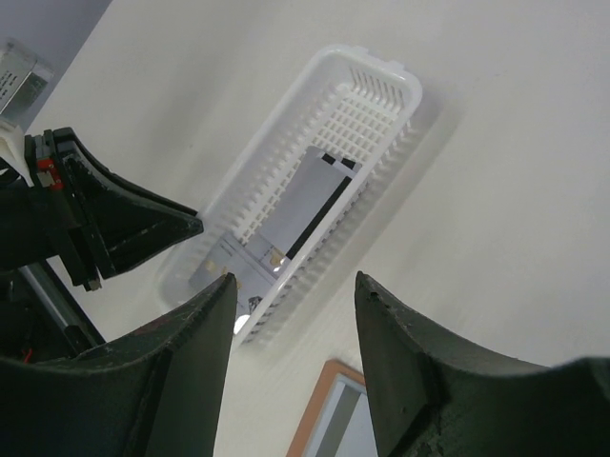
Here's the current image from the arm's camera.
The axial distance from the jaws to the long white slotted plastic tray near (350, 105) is 223 millimetres.
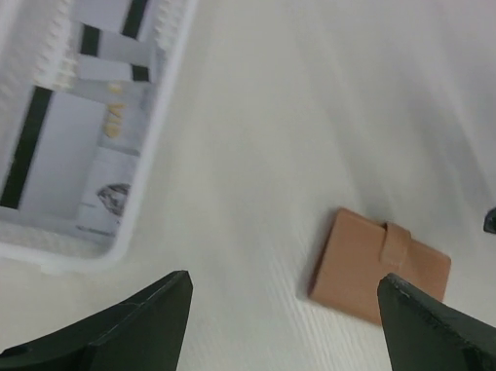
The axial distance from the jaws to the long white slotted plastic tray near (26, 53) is 169 millimetres.
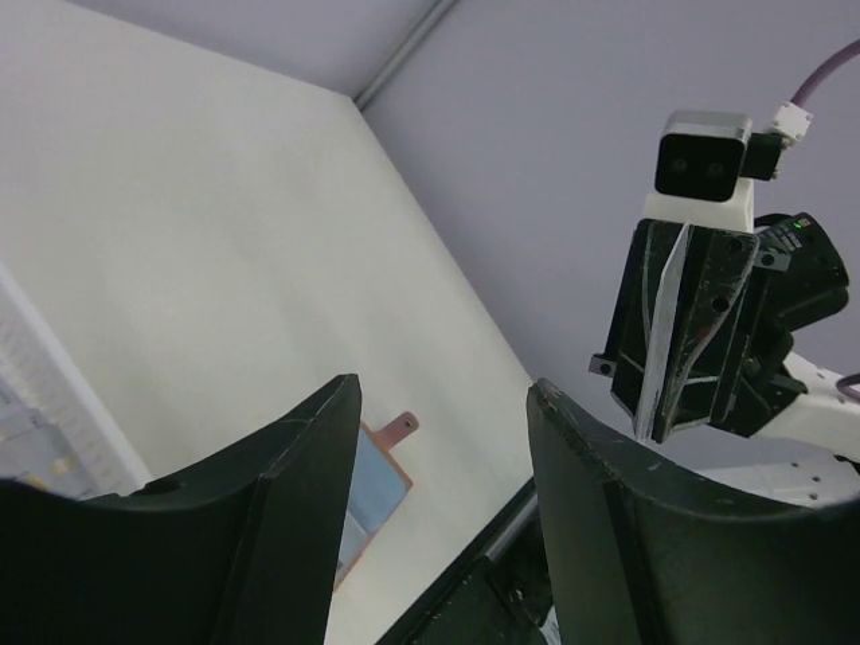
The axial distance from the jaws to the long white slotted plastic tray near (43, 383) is 97 millimetres.
